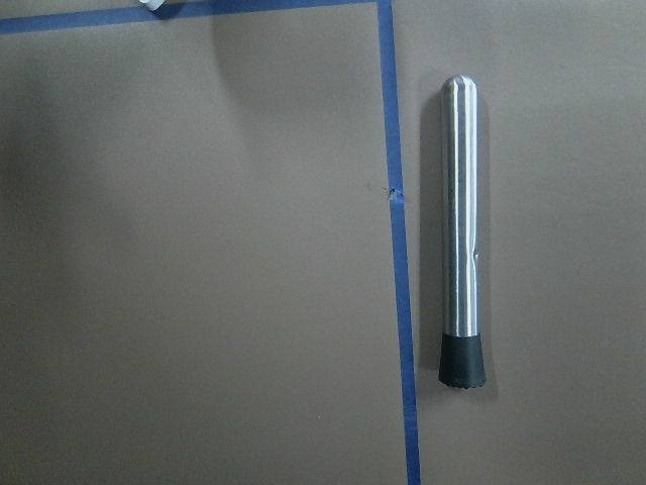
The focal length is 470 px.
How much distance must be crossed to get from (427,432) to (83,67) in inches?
13.96

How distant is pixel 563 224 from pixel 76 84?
13.80 inches

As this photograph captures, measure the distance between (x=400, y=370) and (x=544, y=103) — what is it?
21.2 cm

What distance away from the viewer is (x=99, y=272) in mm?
332

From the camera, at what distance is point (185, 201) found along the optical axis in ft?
1.07

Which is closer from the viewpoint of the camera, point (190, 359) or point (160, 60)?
point (160, 60)

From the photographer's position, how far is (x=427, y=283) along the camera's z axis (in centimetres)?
33.6

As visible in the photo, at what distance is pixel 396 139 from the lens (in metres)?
0.32

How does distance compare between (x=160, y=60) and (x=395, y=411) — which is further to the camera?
(x=395, y=411)

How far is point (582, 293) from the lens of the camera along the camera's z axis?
338 mm

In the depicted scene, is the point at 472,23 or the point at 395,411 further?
the point at 395,411

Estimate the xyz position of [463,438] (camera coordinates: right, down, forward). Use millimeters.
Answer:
(105, 144, 350)

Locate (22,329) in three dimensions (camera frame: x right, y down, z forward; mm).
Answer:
(-216, 61, 336)

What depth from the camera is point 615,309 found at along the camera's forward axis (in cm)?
34.0

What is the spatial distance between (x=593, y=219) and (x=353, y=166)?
174 mm

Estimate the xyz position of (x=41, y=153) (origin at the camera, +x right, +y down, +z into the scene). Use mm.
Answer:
(-193, -63, 322)

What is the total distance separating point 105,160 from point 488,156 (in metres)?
0.26

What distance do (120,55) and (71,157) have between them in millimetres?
77

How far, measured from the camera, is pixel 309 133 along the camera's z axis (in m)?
0.32

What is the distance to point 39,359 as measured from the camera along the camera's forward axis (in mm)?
339

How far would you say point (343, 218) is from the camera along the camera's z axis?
33.0cm
